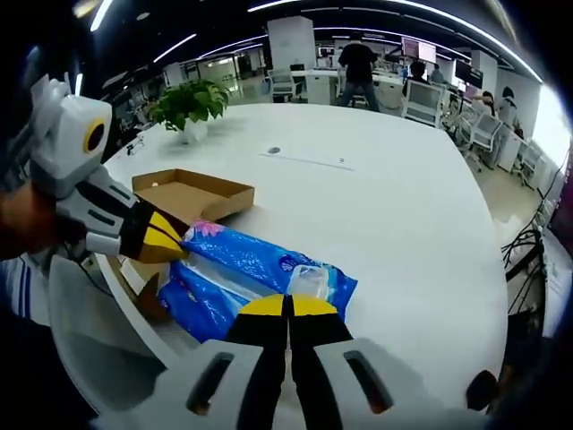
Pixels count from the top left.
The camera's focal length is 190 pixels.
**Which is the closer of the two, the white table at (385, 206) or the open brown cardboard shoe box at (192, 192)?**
white table

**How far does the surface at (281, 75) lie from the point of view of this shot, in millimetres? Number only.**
2732

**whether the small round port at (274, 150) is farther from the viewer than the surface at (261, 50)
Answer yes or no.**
no

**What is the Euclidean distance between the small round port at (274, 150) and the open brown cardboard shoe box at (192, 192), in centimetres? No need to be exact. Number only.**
28

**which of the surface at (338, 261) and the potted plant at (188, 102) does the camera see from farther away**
potted plant at (188, 102)

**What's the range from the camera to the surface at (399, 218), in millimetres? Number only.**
334

